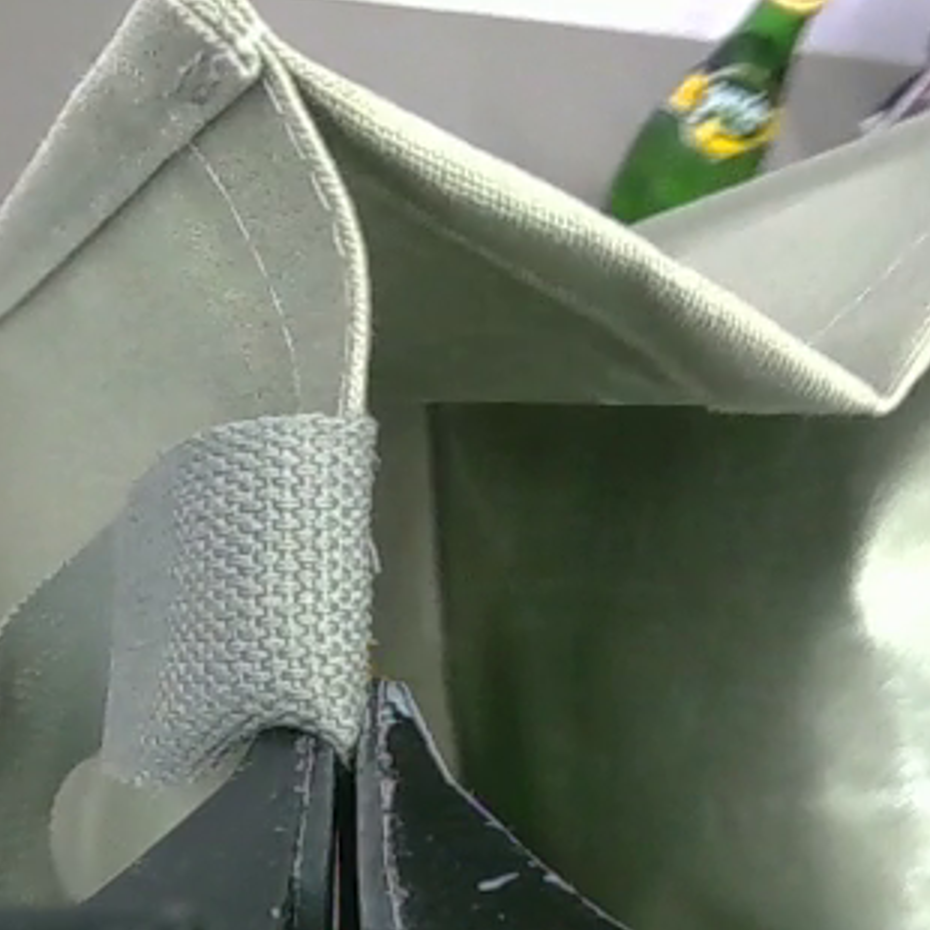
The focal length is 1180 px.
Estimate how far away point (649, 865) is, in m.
0.273
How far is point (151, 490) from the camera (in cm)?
13.5
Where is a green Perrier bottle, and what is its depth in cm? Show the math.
Position in the image: (700, 142)
Edges: (696, 66), (774, 131)
Size in pixels = √((774 − 696)² + (131 − 66)²) = 102 px
True size ≈ 5.0 cm
Distance from the camera = focal length × true size ÷ size in pixels = 1180 × 5.0 ÷ 102 = 57.8 cm
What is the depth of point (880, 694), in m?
0.227
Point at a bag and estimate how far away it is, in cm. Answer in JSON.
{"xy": [886, 763], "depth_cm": 22.7}
